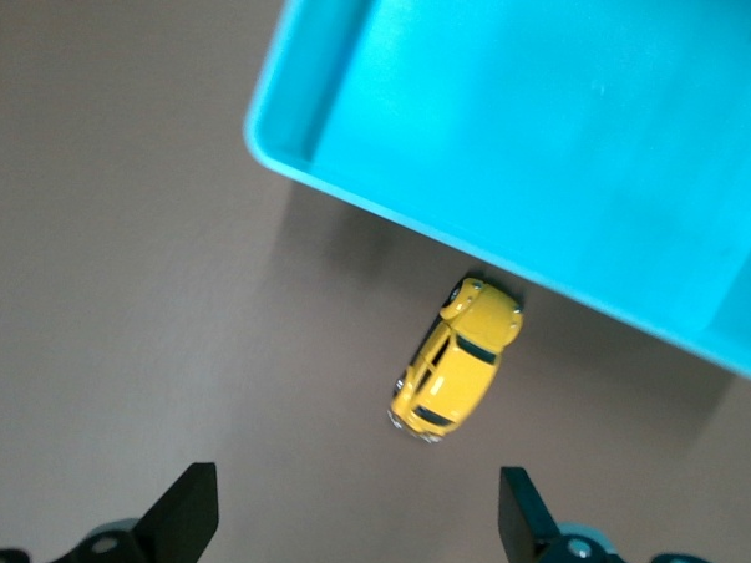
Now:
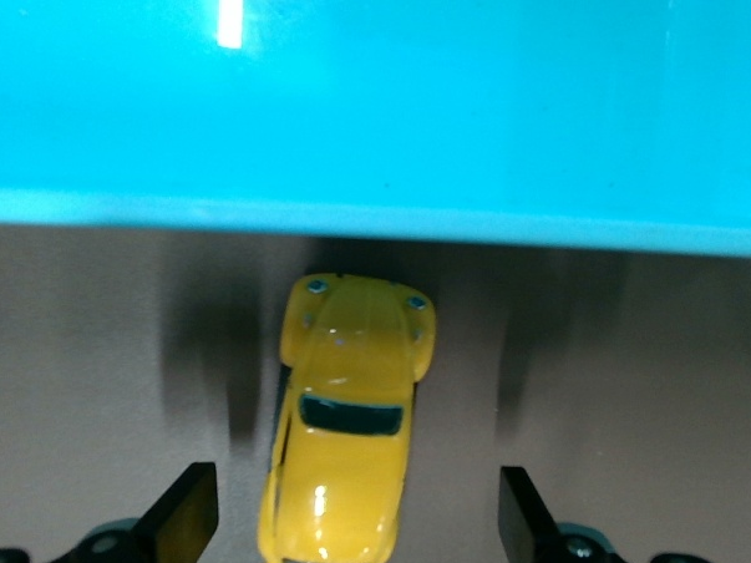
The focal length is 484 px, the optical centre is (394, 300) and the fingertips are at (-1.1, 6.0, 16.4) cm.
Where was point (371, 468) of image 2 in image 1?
[477, 375]
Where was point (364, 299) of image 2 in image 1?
[494, 299]
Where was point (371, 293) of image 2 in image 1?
[498, 297]
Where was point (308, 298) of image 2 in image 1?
[472, 290]
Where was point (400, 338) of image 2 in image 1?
[505, 323]
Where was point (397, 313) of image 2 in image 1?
[507, 311]
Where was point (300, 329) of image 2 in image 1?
[465, 304]
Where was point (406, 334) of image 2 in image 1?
[508, 322]
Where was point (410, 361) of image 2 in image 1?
[505, 335]
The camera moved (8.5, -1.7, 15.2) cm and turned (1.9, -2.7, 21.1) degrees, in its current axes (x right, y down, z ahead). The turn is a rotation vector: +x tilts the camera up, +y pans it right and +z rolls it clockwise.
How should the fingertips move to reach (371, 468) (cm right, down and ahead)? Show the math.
In image 1: (477, 375)
Lens distortion: small
Without the rotation = (477, 375) rotated by (-1.9, 2.7, -21.1) degrees = (525, 352)
Shift in x = 525 - 371 = 154 px
Pixels from centre = 525 - 394 = 131 px
Depth = (focal length × move right - pixels from centre × move ahead) / shift = (484 × 8.5 - 131 × 15.2) / 154 = (4114 - 1991.2) / 154 = 2122.8 / 154 = 13.8 cm
Right of the camera = (x - centre x) × depth / focal length = (371 - 394) × 13.8 / 484 = -0.7 cm
Down from the camera = (y - centre y) × depth / focal length = (468 - 300) × 13.8 / 484 = 4.8 cm
Offset = (right, down, depth) - fingertips = (-0.7, 4.8, 13.8) - (-1.1, 6.0, 16.4) = (0.4, -1.2, -2.6) cm
Would the fingertips close on that exact spot? maybe
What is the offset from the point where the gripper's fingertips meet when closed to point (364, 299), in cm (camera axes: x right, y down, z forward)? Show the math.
In image 1: (494, 299)
Lens distortion: small
Without the rotation = (494, 299) rotated by (-1.9, 2.7, -21.1) degrees = (513, 274)
Shift in x = 513 - 364 = 149 px
Pixels from centre = 513 - 394 = 119 px
Depth = (focal length × move right - pixels from centre × move ahead) / shift = (484 × 8.5 - 119 × 15.2) / 149 = (4114 - 1808.8) / 149 = 2305.2 / 149 = 15.5 cm
Right of the camera = (x - centre x) × depth / focal length = (364 - 394) × 15.5 / 484 = -1.0 cm
Down from the camera = (y - centre y) × depth / focal length = (299 - 300) × 15.5 / 484 = 0.0 cm
Offset = (right, down, depth) - fingertips = (-1.0, 0.0, 15.5) - (-1.1, 6.0, 16.4) = (0.1, -6.0, -0.9) cm
Would the fingertips close on that exact spot? no
